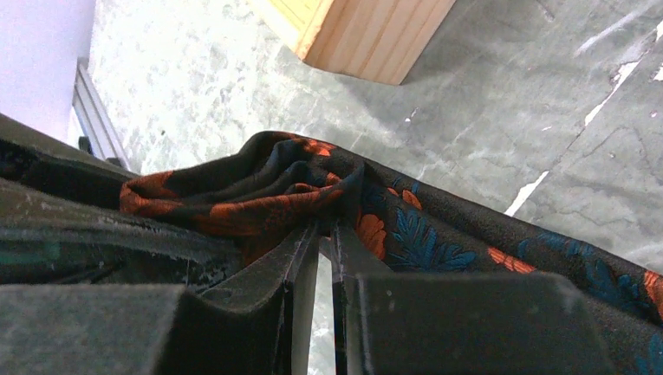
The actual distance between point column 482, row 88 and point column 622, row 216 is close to 5 centimetres.
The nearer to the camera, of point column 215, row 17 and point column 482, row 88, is point column 482, row 88.
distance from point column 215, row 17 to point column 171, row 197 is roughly 18 centimetres
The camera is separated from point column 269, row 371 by 6 centimetres.
